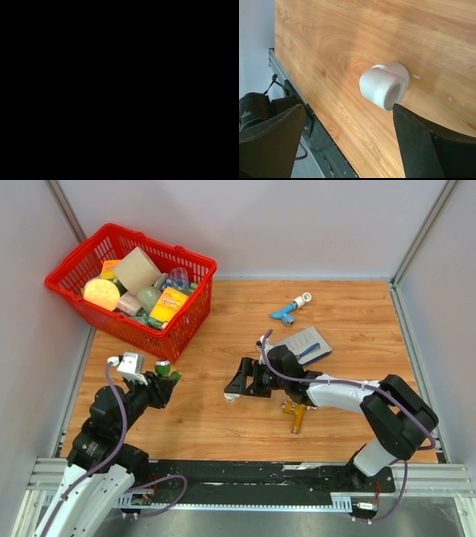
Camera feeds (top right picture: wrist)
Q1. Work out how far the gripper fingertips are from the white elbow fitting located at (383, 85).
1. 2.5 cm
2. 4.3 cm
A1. 2. 4.3 cm

